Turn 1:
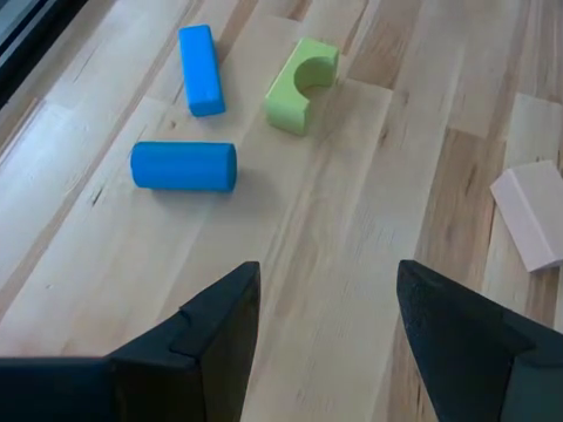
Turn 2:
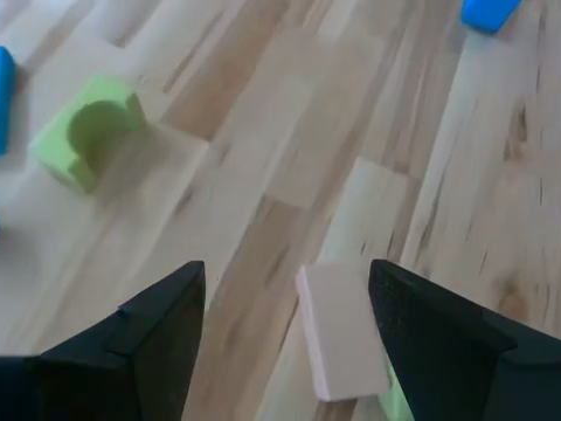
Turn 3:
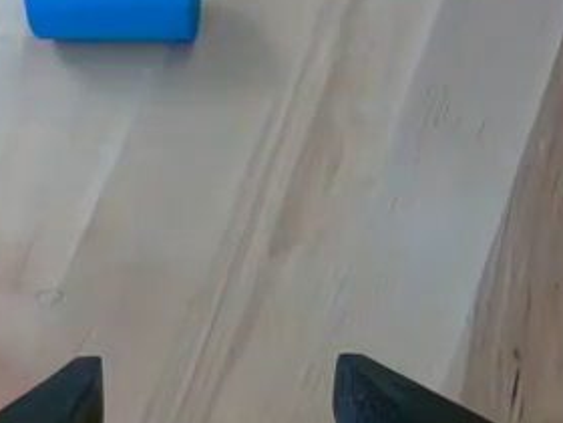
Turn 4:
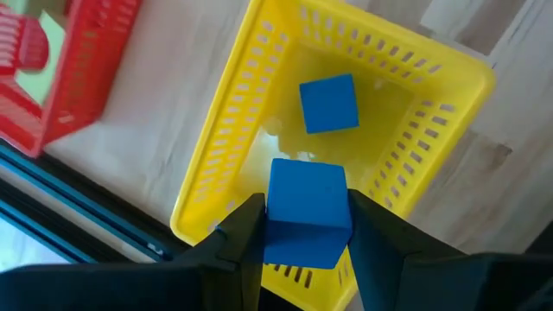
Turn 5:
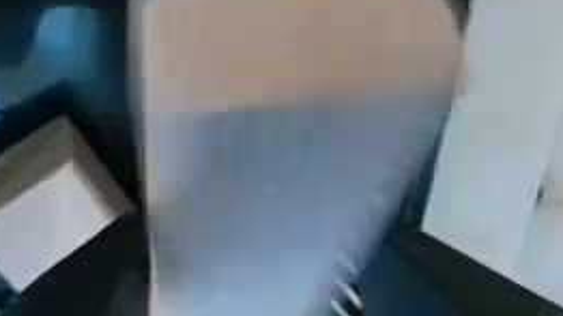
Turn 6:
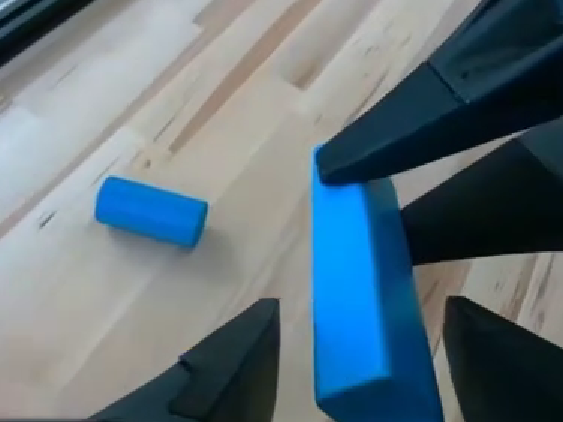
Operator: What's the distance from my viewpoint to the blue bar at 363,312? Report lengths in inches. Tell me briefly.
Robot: Depth: 3.3 in.
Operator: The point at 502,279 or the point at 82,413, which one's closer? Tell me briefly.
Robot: That would be the point at 82,413.
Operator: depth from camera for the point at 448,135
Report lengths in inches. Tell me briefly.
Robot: It's roughly 4.1 in from the lens.
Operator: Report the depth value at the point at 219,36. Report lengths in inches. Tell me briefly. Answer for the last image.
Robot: Roughly 16.4 in.
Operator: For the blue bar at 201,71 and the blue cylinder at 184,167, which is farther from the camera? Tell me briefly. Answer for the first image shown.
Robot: the blue bar
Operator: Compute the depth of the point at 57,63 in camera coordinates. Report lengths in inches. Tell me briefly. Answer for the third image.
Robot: 10.0 in or so.
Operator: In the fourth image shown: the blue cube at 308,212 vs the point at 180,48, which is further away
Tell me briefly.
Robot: I think the point at 180,48.
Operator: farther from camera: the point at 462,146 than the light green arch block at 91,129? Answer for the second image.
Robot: Yes
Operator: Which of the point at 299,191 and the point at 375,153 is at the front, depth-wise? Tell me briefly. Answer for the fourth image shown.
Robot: The point at 299,191 is nearer the lens.
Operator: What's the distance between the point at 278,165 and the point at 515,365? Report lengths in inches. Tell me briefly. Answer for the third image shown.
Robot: Straight line: 4.1 in.
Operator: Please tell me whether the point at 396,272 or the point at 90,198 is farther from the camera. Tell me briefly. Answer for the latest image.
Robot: The point at 90,198 is further away.
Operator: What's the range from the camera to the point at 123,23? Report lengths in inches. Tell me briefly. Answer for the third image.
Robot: That's 9.4 in.
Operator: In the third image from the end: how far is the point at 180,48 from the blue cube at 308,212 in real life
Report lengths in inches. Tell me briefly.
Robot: That's roughly 6.8 in.
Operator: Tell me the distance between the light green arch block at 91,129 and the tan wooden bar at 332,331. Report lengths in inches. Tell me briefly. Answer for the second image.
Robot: Roughly 7.0 in.
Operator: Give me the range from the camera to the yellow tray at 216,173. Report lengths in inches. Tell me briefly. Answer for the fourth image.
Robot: It's 7.2 in away.
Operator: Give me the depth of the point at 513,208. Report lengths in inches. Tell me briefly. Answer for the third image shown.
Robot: I'd say 9.5 in.
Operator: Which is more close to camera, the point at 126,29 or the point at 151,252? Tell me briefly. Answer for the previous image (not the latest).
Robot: That would be the point at 151,252.
